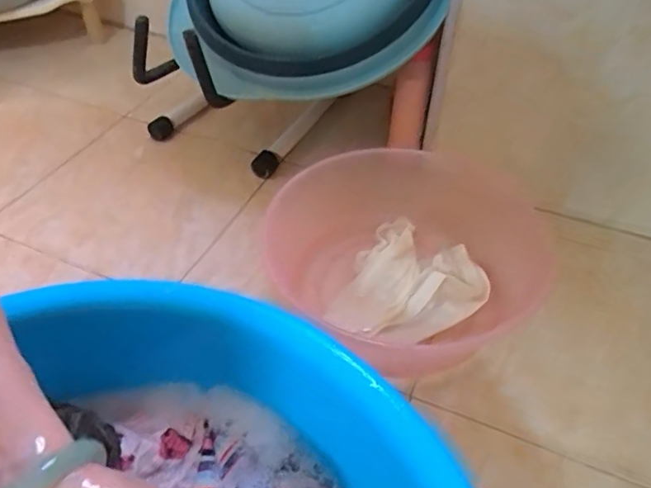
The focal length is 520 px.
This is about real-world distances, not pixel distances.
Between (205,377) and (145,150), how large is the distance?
501 mm

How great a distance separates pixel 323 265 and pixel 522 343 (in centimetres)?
24.1

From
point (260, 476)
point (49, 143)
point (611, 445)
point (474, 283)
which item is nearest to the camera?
point (260, 476)

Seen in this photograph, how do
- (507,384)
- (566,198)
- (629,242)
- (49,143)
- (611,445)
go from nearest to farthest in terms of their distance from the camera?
(611,445) < (507,384) < (629,242) < (566,198) < (49,143)

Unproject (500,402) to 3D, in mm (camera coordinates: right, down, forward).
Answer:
(174, 158, 523)

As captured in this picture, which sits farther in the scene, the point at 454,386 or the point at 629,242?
the point at 629,242

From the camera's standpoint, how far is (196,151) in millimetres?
829

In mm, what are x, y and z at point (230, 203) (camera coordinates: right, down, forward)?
(-136, -58, 749)

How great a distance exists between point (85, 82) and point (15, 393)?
2.629ft

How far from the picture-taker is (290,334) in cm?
37.2

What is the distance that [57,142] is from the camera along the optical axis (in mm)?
859

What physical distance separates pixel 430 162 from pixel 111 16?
816mm

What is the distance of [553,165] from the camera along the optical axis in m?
0.73

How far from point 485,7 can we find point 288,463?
53.5cm

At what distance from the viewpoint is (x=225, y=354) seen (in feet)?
1.29

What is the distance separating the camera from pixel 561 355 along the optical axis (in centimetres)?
55.9

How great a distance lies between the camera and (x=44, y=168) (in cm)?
83.7

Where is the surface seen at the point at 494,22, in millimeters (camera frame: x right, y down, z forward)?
(198, -259, 621)

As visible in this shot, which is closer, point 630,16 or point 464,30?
point 630,16

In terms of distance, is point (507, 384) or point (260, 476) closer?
point (260, 476)

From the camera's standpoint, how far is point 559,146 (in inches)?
28.22

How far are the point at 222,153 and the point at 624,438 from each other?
25.37 inches

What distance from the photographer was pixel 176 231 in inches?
27.70
